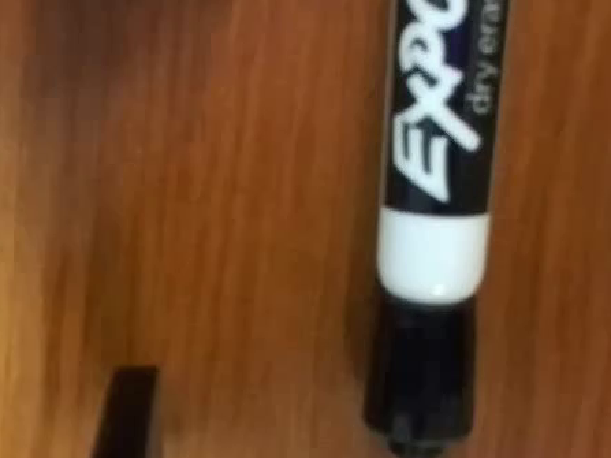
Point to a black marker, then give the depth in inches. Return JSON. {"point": [442, 108], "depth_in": 5.7}
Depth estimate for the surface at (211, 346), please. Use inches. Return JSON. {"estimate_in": 6.4}
